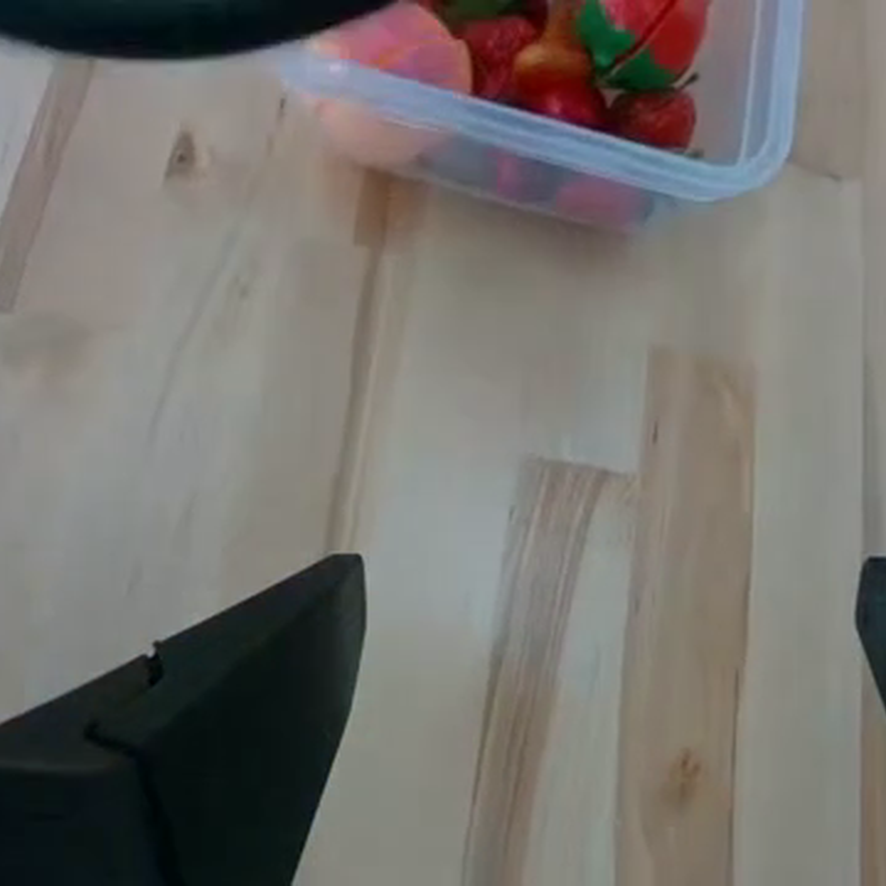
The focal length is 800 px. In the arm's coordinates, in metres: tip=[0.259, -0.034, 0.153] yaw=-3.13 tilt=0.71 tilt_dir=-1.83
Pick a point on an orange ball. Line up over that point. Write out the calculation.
Orange ball: at (397, 40)
Where the gripper would land: (470, 666)
Error right in the picture ~ -0.037 m
Error up in the picture ~ 0.181 m
Picture right, in the arm's axes = (cos(yaw), sin(yaw)) = (cos(-3.13), sin(-3.13)) = (-1.000, -0.012)
Picture up, in the arm's axes = (-sin(yaw), cos(yaw)) = (0.012, -1.000)
Move = error right * picture right + error up * picture up = -0.037 * (-1.000, -0.012) + 0.181 * (0.012, -1.000) = (0.039, -0.181) m
Goal = tip + move = (0.259, -0.034) + (0.039, -0.181) = (0.298, -0.215) m
Distance to move = sqrt(0.039**2 + (-0.181)**2) = 0.185 m
Lined up before moving (within 0.02 m)? 0.185 >= 0.02, so no
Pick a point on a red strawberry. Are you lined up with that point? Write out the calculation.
Red strawberry: at (648, 114)
Where the gripper would land: (470, 666)
Error right in the picture ~ 0.052 m
Error up in the picture ~ 0.186 m
Picture right, in the arm's axes = (cos(yaw), sin(yaw)) = (cos(-3.13), sin(-3.13)) = (-1.000, -0.012)
Picture up, in the arm's axes = (-sin(yaw), cos(yaw)) = (0.012, -1.000)
Move = error right * picture right + error up * picture up = 0.052 * (-1.000, -0.012) + 0.186 * (0.012, -1.000) = (-0.050, -0.187) m
Goal = tip + move = (0.259, -0.034) + (-0.050, -0.187) = (0.209, -0.221) m
Distance to move = sqrt((-0.050)**2 + (-0.187)**2) = 0.194 m
Lined up (within 0.02 m)? 0.194 >= 0.02, so no
